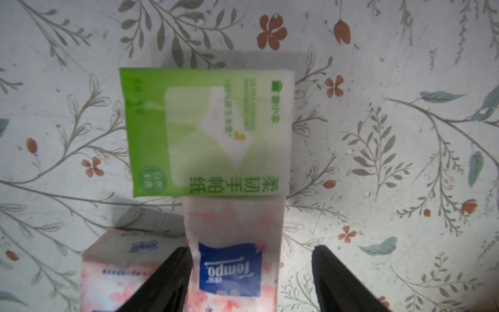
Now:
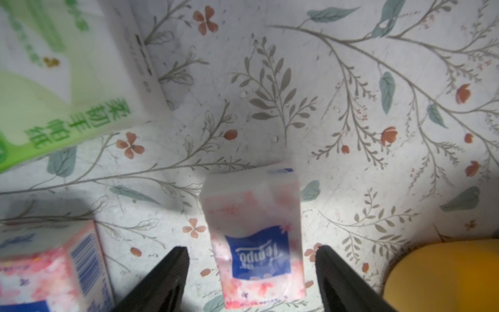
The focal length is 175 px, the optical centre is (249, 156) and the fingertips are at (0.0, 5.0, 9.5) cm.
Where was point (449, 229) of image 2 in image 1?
out of view
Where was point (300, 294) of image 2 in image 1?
out of view
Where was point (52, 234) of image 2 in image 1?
[168, 242]
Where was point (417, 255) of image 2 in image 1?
out of view
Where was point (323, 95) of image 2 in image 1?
[418, 162]
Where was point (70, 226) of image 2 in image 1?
[178, 238]
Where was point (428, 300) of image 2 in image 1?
out of view
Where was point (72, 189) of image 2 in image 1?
[176, 209]
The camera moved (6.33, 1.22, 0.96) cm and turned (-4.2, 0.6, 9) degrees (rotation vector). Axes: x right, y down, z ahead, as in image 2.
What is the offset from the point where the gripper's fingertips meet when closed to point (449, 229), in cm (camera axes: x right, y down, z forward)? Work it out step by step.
Same point in image 1: out of view, so can't triangulate
Estimated depth ≈ 14.3 cm
Right of the camera ≈ 16.5 cm
Down from the camera ≈ 5.6 cm
From the fingertips = (right, down, depth) − fingertips = (16.5, 5.6, 14.3) − (0.0, 5.0, 9.5) = (16.5, 0.6, 4.8) cm
Is that point where the fingertips would close? no
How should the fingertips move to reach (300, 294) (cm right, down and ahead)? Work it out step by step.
Same point in image 1: out of view, so can't triangulate
Estimated depth ≈ 9.5 cm
Right of the camera ≈ 2.8 cm
Down from the camera ≈ 7.1 cm
From the fingertips = (right, down, depth) − fingertips = (2.8, 7.1, 9.5) − (0.0, 5.0, 9.5) = (2.8, 2.1, 0.0) cm
Is that point where the fingertips would close? maybe
